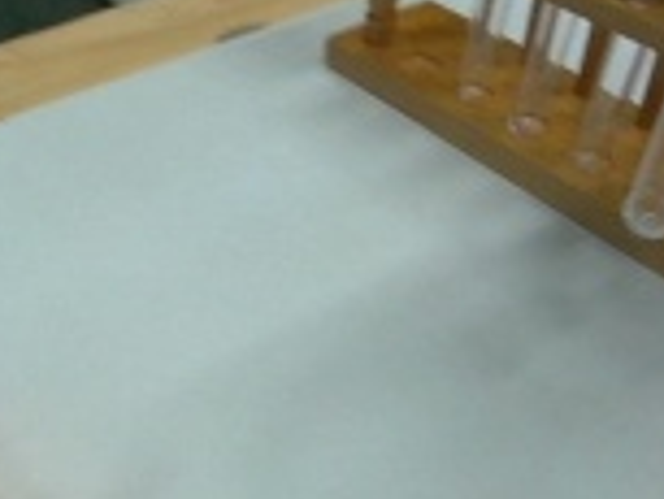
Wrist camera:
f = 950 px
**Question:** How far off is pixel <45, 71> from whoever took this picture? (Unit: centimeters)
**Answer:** 46.2 cm

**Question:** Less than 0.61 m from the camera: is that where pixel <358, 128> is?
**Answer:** Yes

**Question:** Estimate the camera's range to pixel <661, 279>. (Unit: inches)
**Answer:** 13.3 in

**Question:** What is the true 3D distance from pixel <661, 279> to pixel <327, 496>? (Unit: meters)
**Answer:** 0.150 m

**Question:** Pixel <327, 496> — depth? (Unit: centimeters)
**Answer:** 26.4 cm

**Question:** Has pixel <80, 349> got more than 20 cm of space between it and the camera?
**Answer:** Yes

